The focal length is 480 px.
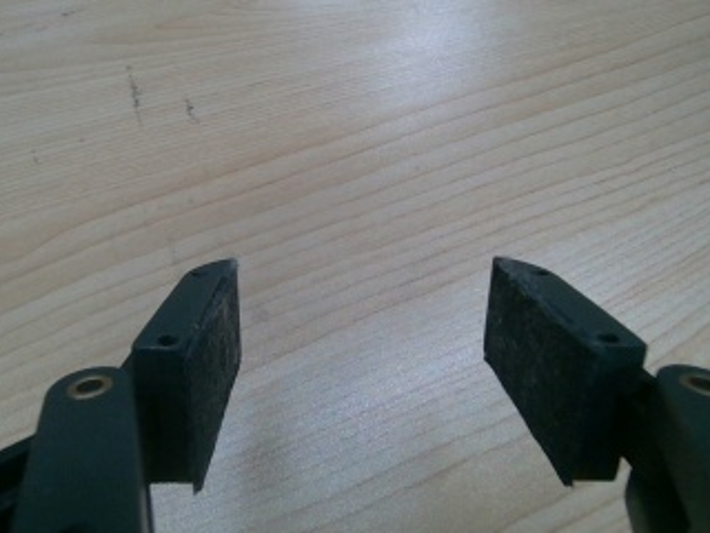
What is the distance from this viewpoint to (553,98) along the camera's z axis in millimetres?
209

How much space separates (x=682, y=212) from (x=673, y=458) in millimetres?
148

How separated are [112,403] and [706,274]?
0.595 ft

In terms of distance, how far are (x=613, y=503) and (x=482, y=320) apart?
0.057 m

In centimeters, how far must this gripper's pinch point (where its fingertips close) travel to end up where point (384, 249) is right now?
5.4

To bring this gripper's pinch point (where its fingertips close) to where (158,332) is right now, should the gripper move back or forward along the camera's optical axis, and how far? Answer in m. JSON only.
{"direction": "back", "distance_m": 0.043}

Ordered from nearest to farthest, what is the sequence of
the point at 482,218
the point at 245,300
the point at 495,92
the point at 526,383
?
the point at 526,383 → the point at 245,300 → the point at 482,218 → the point at 495,92

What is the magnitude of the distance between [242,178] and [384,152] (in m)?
0.056

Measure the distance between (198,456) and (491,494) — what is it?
87 millimetres

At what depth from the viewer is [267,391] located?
13.8 centimetres

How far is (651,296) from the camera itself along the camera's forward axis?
16.1cm

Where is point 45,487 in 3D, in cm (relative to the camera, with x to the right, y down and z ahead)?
(-3.2, 2.3, 4.7)

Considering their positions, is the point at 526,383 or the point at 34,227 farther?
the point at 34,227

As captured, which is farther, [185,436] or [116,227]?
[116,227]

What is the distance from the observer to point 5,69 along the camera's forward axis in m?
0.205

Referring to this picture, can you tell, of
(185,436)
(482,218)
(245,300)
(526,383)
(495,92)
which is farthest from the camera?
(495,92)

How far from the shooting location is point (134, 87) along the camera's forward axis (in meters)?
0.202

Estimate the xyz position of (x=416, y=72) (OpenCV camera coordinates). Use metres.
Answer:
(0.026, -0.085, 0.214)

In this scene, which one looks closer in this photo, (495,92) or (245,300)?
(245,300)

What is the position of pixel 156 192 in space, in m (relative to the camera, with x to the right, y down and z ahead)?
(-0.074, -0.028, 0.173)

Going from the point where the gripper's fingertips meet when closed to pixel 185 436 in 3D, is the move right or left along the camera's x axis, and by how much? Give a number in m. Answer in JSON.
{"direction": "left", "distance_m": 0.025}

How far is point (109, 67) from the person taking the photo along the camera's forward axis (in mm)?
208

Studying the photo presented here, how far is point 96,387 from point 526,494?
11.1 cm

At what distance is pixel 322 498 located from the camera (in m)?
0.124

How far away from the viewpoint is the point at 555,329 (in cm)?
8.1

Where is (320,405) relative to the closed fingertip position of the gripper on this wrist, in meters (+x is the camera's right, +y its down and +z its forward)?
(-0.010, 0.032, 0.023)

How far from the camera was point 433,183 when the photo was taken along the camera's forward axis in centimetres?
18.1
